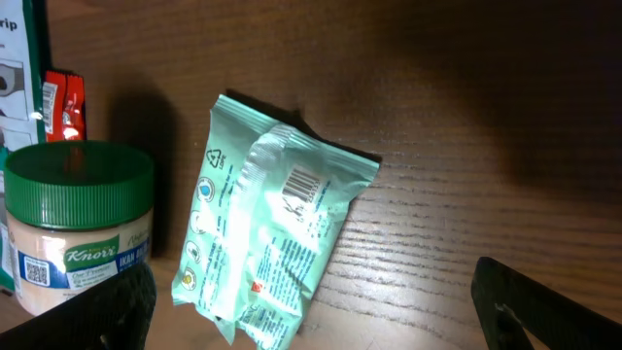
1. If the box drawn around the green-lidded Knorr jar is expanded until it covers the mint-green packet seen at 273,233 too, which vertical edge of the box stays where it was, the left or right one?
Left
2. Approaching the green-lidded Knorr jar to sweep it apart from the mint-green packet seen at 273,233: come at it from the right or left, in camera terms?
Right
